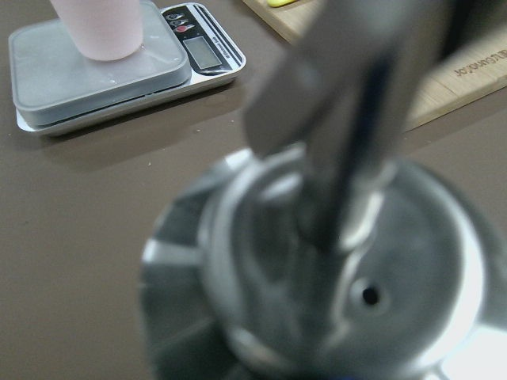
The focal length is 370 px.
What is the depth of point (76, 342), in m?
0.211
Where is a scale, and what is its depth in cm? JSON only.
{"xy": [66, 91], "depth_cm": 29.7}
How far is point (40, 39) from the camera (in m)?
0.343
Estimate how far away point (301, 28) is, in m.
0.371
